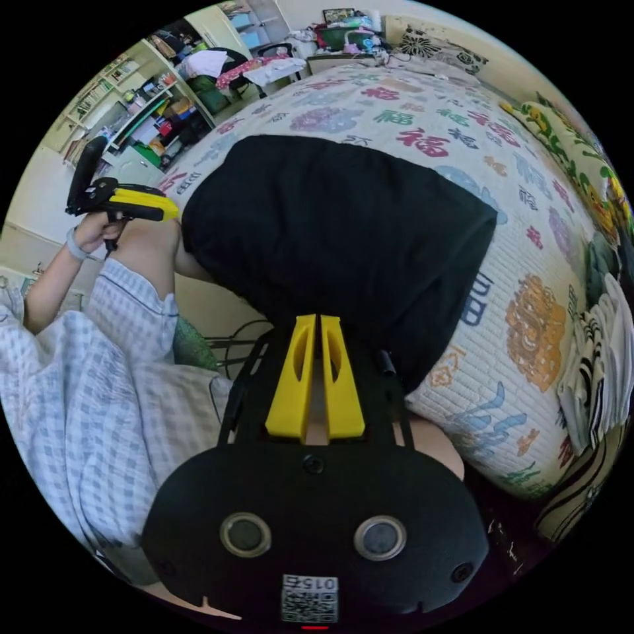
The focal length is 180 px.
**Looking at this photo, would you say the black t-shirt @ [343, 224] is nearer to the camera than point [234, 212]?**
yes

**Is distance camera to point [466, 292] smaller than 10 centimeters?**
no

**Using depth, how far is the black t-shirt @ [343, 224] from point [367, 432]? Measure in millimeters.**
225 millimeters

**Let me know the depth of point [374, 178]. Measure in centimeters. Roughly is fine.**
21 centimeters

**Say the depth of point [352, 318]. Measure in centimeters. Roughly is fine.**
22 centimeters

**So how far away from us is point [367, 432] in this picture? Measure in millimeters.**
57 millimeters

